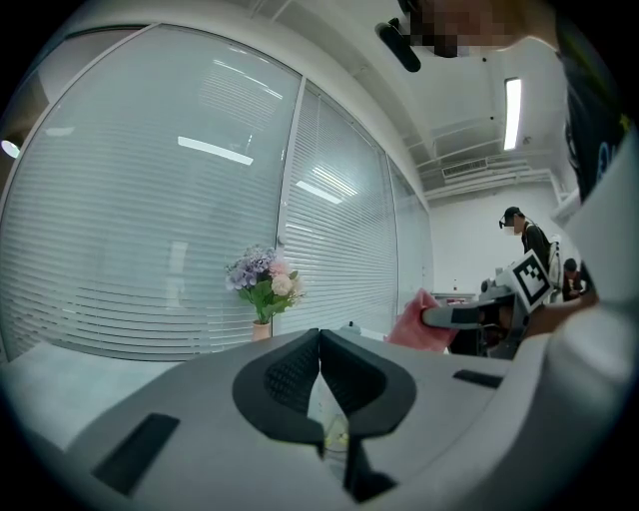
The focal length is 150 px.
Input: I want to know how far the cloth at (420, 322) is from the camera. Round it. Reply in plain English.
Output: Seen from the camera, the cloth at (420, 322) lies at a depth of 18 cm.
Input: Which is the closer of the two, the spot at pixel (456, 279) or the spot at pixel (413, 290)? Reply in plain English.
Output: Of the spot at pixel (413, 290) and the spot at pixel (456, 279), the one nearer the lens is the spot at pixel (413, 290).
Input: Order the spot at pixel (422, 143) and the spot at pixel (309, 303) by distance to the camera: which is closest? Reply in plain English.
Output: The nearer to the camera, of the spot at pixel (422, 143) and the spot at pixel (309, 303), is the spot at pixel (309, 303).
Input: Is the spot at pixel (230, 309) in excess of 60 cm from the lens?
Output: nope
